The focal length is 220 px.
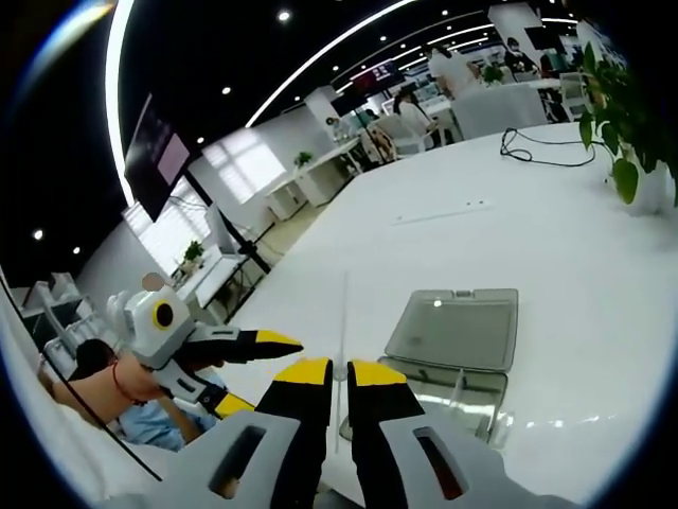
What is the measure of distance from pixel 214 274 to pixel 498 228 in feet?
3.413

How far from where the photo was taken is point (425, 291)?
316 mm

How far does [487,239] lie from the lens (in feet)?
1.145

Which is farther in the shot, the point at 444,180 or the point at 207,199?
the point at 207,199

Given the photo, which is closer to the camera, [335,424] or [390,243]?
[335,424]

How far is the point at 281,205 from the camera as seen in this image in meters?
4.674

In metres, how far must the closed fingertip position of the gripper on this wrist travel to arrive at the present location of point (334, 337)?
0.280

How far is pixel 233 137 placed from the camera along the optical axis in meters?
4.593

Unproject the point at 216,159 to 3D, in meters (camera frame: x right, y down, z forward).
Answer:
(-2.915, -2.381, 4.371)

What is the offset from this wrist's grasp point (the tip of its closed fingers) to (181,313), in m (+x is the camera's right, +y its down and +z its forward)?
(-0.164, -0.008, 0.057)

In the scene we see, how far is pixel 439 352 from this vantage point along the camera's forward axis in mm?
234

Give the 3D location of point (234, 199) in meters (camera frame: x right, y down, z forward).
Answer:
(-2.402, -1.376, 4.623)

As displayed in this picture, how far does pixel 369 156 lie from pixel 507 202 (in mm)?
4276

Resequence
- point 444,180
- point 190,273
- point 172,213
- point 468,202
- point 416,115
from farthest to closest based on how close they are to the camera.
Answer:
1. point 172,213
2. point 190,273
3. point 416,115
4. point 444,180
5. point 468,202

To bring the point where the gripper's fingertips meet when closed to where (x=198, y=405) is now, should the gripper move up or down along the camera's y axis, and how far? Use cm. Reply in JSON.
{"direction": "down", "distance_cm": 5.5}

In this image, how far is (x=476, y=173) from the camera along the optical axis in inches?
21.32

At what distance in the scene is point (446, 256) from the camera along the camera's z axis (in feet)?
1.269

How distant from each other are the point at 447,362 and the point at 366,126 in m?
3.836

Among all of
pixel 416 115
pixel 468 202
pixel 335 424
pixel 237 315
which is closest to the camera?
pixel 335 424

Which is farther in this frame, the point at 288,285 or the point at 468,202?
the point at 288,285

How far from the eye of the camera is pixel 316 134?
19.847 feet

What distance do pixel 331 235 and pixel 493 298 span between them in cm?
58.9

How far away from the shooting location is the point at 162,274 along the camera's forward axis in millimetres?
3577

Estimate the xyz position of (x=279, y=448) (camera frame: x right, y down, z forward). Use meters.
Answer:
(-0.016, 0.050, 0.043)

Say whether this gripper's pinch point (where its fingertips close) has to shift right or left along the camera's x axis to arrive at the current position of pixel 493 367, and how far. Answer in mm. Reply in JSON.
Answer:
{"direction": "right", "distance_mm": 155}

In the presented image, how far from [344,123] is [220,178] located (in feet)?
9.898

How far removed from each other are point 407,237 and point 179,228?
4.939 m
